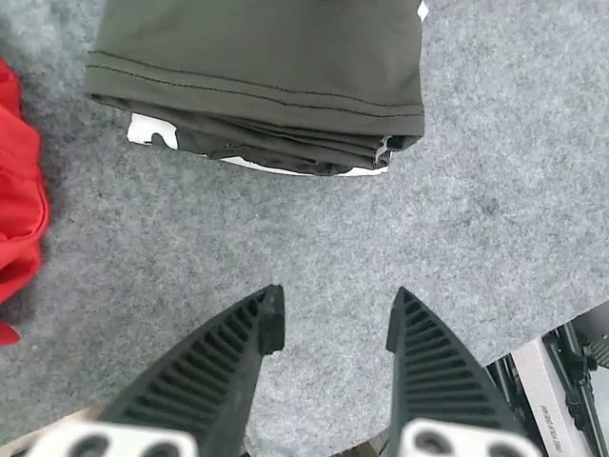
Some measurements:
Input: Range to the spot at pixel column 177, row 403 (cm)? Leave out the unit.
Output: 8.4
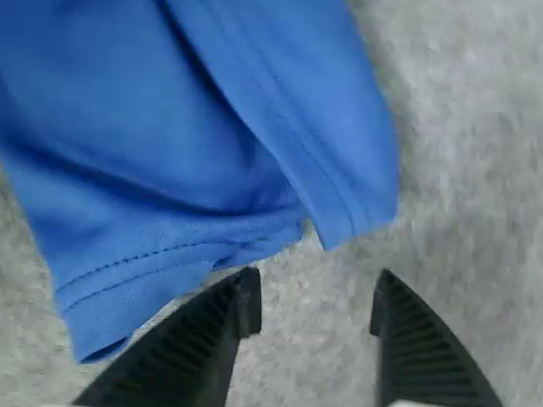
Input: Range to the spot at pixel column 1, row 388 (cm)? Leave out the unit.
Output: 21.3
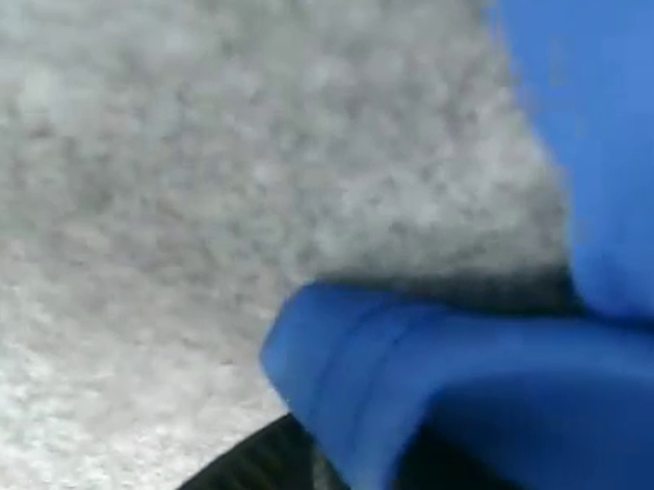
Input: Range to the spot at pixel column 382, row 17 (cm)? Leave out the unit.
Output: 7.5
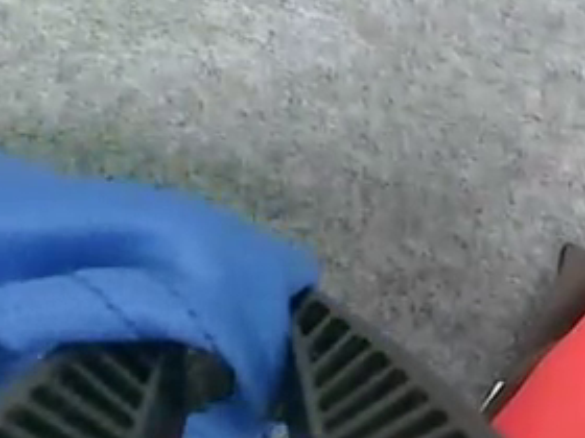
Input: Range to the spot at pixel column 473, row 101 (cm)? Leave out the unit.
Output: 32.1
